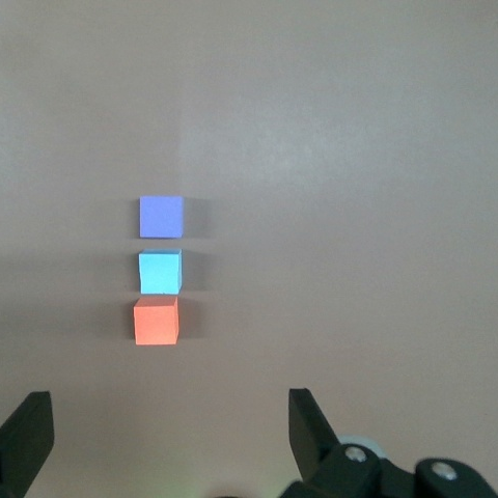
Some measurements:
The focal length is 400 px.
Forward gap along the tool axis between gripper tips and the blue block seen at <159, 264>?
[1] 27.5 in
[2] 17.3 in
[2] 17.3 in
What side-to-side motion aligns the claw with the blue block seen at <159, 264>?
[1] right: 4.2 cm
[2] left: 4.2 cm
[2] left: 4.2 cm
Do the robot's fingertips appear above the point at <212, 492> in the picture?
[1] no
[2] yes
[2] yes
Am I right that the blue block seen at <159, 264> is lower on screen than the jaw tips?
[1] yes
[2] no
[2] no
